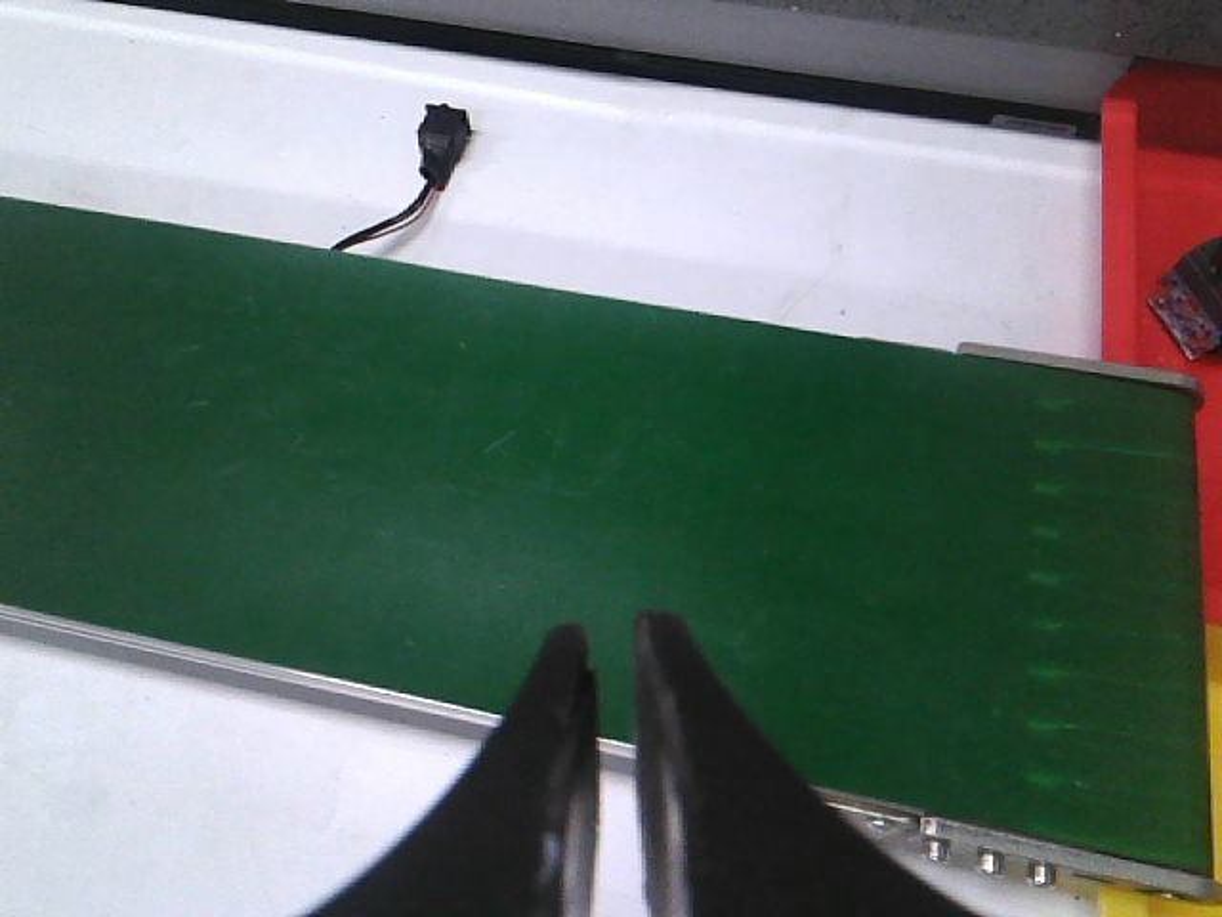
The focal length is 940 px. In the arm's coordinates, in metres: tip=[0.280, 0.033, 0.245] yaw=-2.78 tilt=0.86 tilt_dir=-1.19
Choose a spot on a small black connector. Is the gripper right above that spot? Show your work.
Small black connector: at (443, 134)
Going straight down, the gripper lands at: (650, 860)
Offset right in the image ~ -0.085 m
Offset up in the image ~ 0.311 m
Image right, in the arm's axes = (cos(yaw), sin(yaw)) = (cos(-2.78), sin(-2.78)) = (-0.935, -0.354)
Image up, in the arm's axes = (-sin(yaw), cos(yaw)) = (0.354, -0.935)
Move = offset right * image right + offset up * image up = -0.085 * (-0.935, -0.354) + 0.311 * (0.354, -0.935) = (0.190, -0.261) m
Goal = tip + move = (0.280, 0.033) + (0.190, -0.261) = (0.470, -0.228) m
Distance to move = sqrt(0.190**2 + (-0.261)**2) = 0.323 m
Lined up (within 0.02 m)? 0.323 >= 0.02, so no
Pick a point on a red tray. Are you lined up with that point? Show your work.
Red tray: at (1165, 109)
Going straight down, the gripper lands at: (650, 860)
Offset right in the image ~ 0.239 m
Offset up in the image ~ 0.296 m
Image right, in the arm's axes = (cos(yaw), sin(yaw)) = (cos(-2.78), sin(-2.78)) = (-0.935, -0.354)
Image up, in the arm's axes = (-sin(yaw), cos(yaw)) = (0.354, -0.935)
Move = offset right * image right + offset up * image up = 0.239 * (-0.935, -0.354) + 0.296 * (0.354, -0.935) = (-0.119, -0.361) m
Goal = tip + move = (0.280, 0.033) + (-0.119, -0.361) = (0.161, -0.328) m
Distance to move = sqrt((-0.119)**2 + (-0.361)**2) = 0.380 m
Lined up (within 0.02 m)? 0.380 >= 0.02, so no
